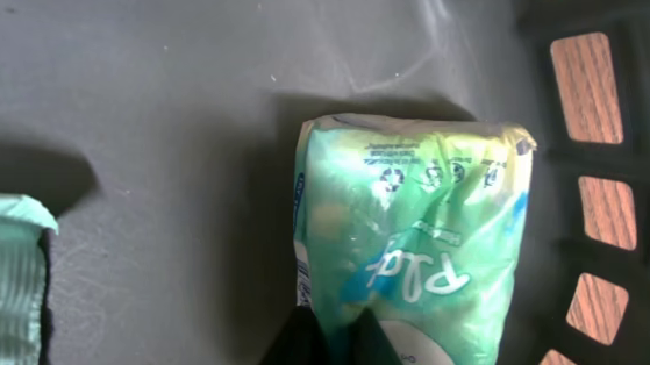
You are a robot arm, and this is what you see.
<question>is the spot at (344, 24) closer than 22 centimetres to the camera
Return a boolean.</question>
<answer>true</answer>
<question>Which is closer to the camera if you compare the spot at (541, 307) and the spot at (421, 263)?</question>
<answer>the spot at (421, 263)</answer>
<question>Distance of the spot at (76, 64) from the lens? No need to be exact.</question>
<answer>8 centimetres</answer>
<question>Has the spot at (144, 178) got more than 6 centimetres of space between it and the camera? Return a boolean.</question>
<answer>true</answer>
<question>How far away does the spot at (447, 22) sit from the point where this was shot? No need to be exact.</question>
<answer>10 centimetres</answer>
<question>Could you estimate how far the spot at (549, 229) is from the camera? No need to be exact.</question>
<answer>10 centimetres</answer>
